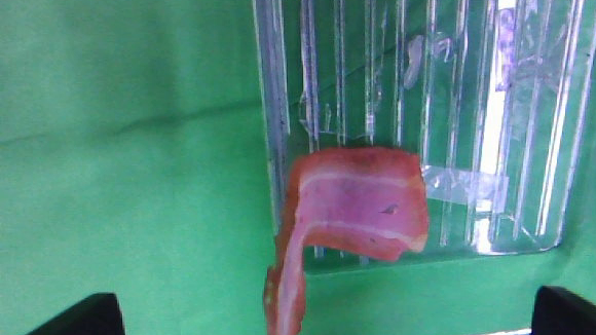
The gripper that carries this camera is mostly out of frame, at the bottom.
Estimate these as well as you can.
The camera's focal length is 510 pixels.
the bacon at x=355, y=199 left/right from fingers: 1.3 cm right
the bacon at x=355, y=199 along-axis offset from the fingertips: 8.6 cm
